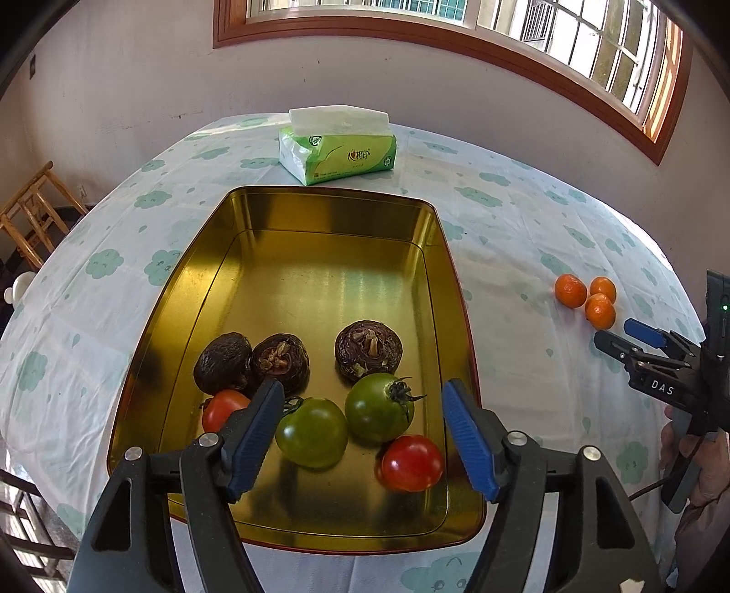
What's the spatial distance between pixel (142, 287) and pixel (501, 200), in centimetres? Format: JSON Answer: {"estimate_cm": 45.5}
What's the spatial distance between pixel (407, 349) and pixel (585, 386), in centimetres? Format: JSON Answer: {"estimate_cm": 17.1}
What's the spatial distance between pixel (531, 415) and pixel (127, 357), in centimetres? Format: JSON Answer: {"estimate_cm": 30.3}
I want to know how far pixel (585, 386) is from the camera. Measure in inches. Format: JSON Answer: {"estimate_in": 7.3}
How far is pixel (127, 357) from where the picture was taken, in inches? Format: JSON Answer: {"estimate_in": 6.1}
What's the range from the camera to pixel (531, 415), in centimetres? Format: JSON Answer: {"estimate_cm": 16.8}
